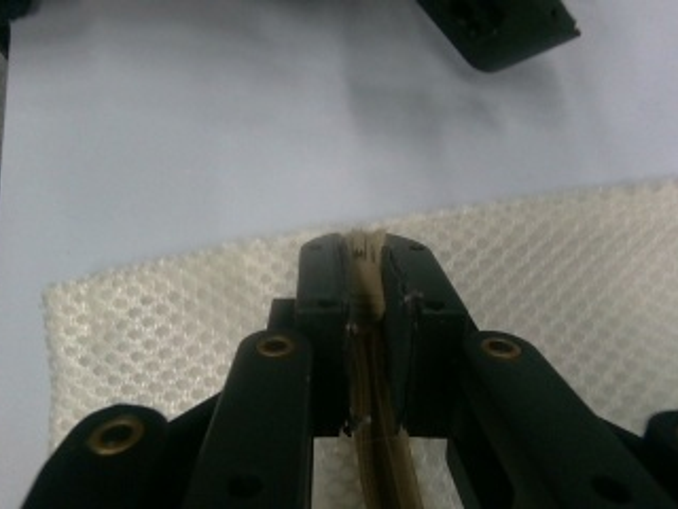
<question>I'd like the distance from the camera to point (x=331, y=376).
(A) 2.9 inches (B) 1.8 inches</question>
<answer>A</answer>
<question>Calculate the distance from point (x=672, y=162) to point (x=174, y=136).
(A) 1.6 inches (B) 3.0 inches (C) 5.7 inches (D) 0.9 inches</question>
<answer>C</answer>
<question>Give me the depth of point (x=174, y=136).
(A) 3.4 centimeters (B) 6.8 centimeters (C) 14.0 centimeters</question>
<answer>C</answer>
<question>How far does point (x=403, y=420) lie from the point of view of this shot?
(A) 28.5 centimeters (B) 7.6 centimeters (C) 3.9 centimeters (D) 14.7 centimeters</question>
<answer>B</answer>
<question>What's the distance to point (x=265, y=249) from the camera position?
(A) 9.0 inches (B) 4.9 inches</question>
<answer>B</answer>
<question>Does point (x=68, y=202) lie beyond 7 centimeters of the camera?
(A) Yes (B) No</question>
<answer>A</answer>
